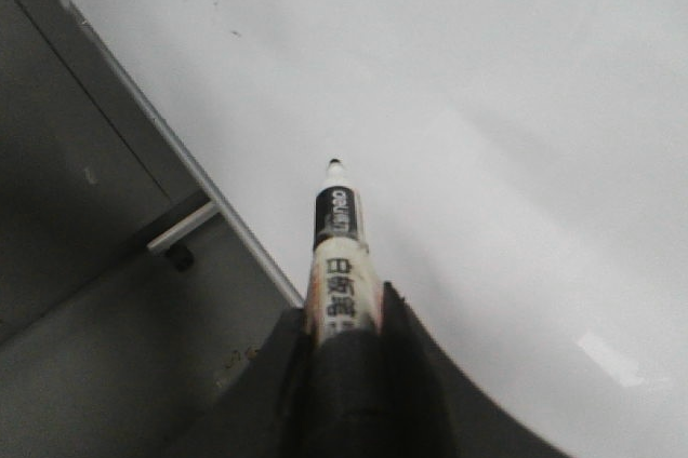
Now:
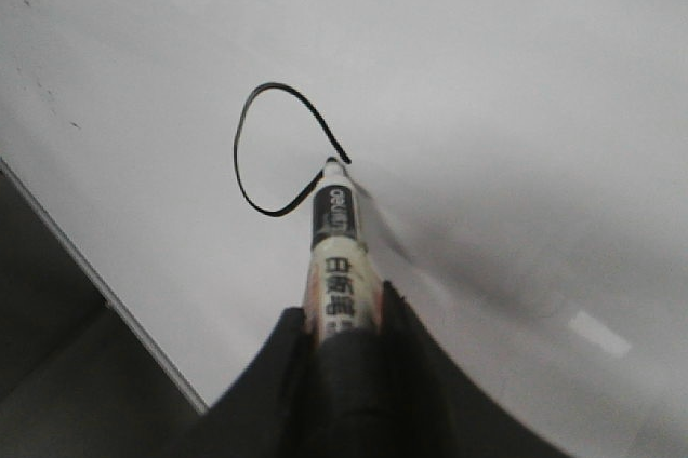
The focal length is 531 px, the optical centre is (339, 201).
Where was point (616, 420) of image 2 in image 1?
out of view
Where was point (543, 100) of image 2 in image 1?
out of view
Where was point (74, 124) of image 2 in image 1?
[236, 36]
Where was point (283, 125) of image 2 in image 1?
[470, 26]
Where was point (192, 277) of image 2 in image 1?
[325, 170]
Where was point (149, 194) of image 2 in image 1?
[302, 96]
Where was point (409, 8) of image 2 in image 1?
out of view
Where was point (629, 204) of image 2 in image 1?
out of view
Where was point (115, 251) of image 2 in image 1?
[240, 154]
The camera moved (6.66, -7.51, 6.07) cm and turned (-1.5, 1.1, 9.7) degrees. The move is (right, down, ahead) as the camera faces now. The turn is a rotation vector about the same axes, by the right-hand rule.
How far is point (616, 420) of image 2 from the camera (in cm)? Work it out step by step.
Match in image 1: out of view, so can't triangulate
Estimated depth ≈ 14.9 cm
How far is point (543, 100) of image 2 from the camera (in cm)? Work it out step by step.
Match in image 1: out of view, so can't triangulate
Estimated depth ≈ 13.2 cm
